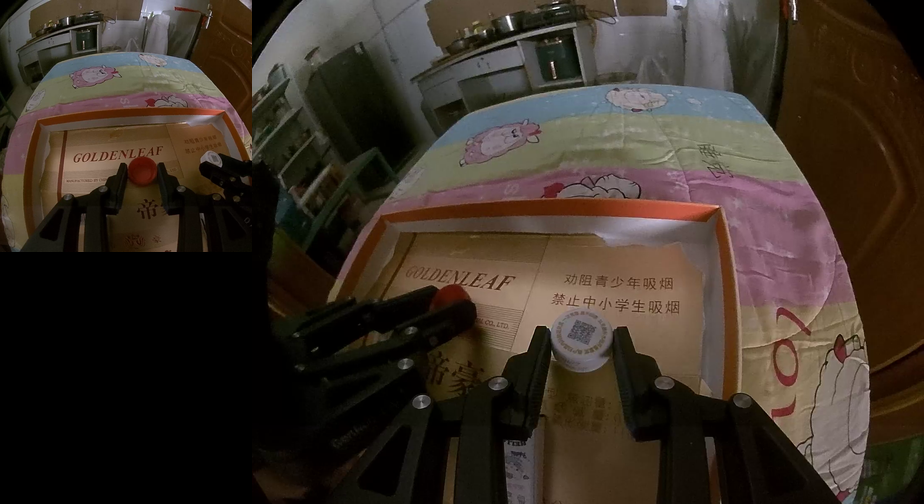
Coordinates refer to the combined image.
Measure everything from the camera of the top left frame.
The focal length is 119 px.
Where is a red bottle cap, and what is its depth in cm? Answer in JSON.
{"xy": [142, 171], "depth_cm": 11.8}
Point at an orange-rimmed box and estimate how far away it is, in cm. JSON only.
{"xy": [129, 114], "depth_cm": 14.6}
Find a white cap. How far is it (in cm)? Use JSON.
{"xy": [210, 158], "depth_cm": 12.9}
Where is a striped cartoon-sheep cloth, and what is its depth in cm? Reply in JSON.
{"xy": [125, 81], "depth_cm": 22.9}
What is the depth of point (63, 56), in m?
1.08
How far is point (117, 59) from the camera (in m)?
0.30
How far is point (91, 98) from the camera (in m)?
0.19
